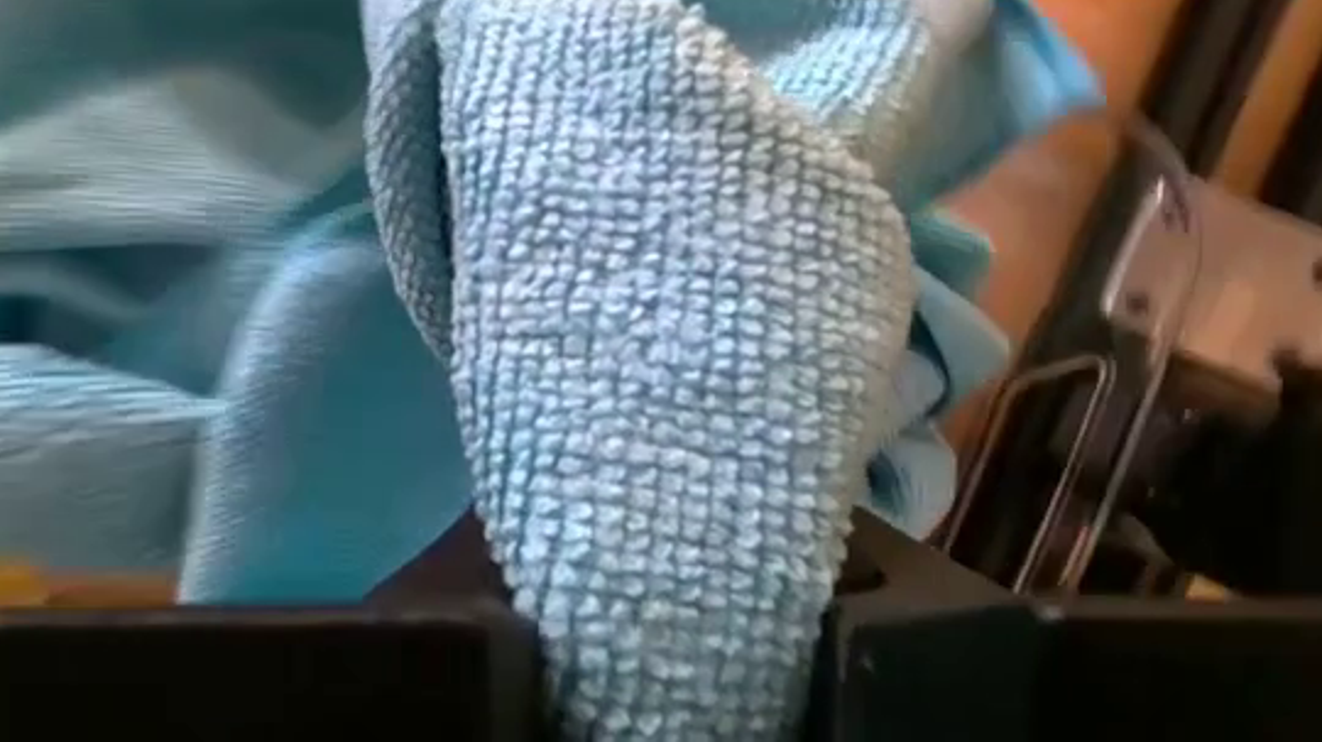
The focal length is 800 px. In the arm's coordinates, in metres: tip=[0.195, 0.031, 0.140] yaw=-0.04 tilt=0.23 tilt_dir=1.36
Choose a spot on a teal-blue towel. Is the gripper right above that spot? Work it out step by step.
Teal-blue towel: at (630, 326)
Where the gripper would land: (650, 438)
Gap right in the image ≈ -0.007 m
Gap up in the image ≈ 0.023 m
Image right, in the arm's axes = (cos(yaw), sin(yaw)) = (cos(-0.04), sin(-0.04)) = (0.999, -0.040)
Image up, in the arm's axes = (-sin(yaw), cos(yaw)) = (0.040, 0.999)
Move = gap right * image right + gap up * image up = -0.007 * (0.999, -0.040) + 0.023 * (0.040, 0.999) = (-0.006, 0.023) m
Target = tip + move = (0.195, 0.031) + (-0.006, 0.023) = (0.189, 0.054) m
Length of the move = sqrt((-0.006)^2 + 0.023^2) = 0.024 m
Lined up (within 0.02 m)? 0.024 >= 0.02, so no
